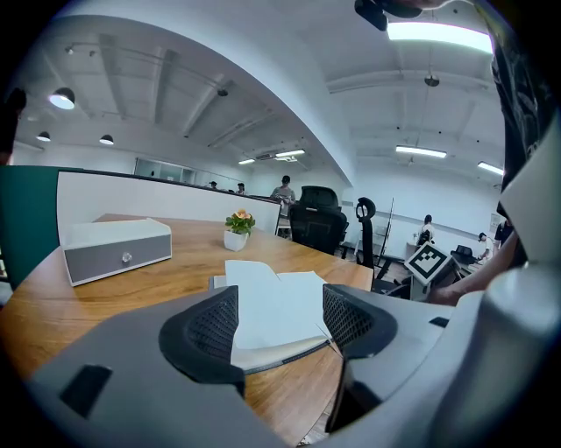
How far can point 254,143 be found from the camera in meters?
4.694

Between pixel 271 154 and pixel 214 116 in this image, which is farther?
pixel 271 154

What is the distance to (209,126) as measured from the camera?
375.5 centimetres

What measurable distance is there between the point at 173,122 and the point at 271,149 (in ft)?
12.122

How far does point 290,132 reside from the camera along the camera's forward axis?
3645mm

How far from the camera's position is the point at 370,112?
2.126 metres

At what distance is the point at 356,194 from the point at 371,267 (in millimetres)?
3949

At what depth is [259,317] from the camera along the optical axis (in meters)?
0.181

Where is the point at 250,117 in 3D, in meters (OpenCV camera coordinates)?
(-0.852, -3.046, 3.206)

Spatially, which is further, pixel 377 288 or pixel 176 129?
pixel 176 129

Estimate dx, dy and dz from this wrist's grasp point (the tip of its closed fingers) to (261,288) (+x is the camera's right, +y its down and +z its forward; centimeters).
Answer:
(-4.5, 8.3, 14.6)

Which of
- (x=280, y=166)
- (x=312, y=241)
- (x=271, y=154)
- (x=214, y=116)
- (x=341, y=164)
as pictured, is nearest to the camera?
(x=312, y=241)

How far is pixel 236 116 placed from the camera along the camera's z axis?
10.640 feet

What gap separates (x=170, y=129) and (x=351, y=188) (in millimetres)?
6893

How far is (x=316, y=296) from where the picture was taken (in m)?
0.266

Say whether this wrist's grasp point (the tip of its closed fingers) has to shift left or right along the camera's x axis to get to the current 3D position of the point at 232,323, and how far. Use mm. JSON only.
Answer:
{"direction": "left", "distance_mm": 41}

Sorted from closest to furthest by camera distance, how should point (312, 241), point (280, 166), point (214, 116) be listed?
1. point (312, 241)
2. point (214, 116)
3. point (280, 166)

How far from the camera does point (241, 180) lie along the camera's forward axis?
19.339ft

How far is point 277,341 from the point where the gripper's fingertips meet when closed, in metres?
0.112

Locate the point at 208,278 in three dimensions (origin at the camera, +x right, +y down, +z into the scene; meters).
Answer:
(-0.159, 0.126, 0.261)

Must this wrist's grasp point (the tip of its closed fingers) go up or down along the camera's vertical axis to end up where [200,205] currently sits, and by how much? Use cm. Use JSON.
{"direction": "up", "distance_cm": 17.6}

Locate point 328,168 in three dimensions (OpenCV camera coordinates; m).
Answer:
(1.793, -2.003, 4.539)

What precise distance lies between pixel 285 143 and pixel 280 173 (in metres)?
1.382

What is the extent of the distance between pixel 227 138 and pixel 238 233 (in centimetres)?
523.3

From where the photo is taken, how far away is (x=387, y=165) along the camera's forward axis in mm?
3441

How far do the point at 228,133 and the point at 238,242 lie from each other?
5081 millimetres

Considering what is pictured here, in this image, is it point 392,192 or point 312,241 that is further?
point 392,192
